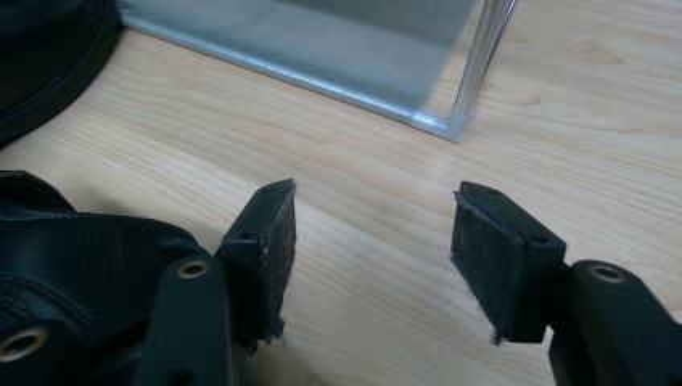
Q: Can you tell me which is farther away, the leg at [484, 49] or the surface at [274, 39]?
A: surface at [274, 39]
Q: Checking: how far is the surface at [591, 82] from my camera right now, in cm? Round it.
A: 25
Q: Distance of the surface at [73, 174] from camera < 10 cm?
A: Nope
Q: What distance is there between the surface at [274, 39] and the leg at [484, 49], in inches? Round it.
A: 7
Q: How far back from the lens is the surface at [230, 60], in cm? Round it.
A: 27
